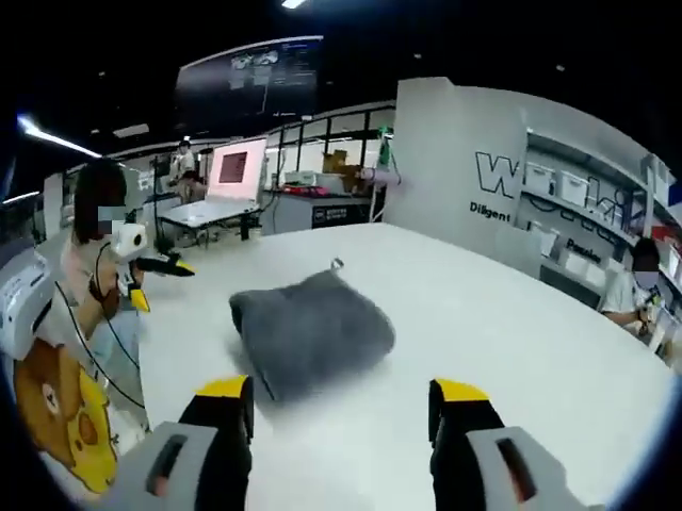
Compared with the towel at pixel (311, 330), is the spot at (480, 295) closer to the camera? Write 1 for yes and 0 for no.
0

